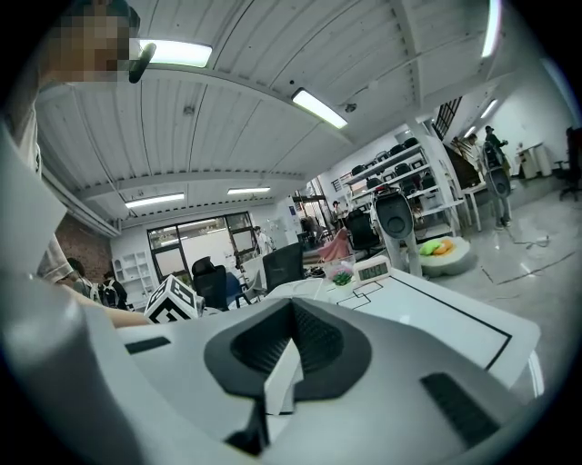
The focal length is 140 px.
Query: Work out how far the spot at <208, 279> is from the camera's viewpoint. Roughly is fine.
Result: Roughly 123 centimetres
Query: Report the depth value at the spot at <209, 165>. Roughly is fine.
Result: Roughly 235 centimetres
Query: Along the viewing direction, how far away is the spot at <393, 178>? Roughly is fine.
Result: Roughly 235 centimetres
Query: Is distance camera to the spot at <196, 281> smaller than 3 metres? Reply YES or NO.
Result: YES
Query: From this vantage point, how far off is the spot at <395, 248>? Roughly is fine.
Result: Roughly 133 centimetres
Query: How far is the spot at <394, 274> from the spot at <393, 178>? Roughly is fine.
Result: Roughly 286 centimetres
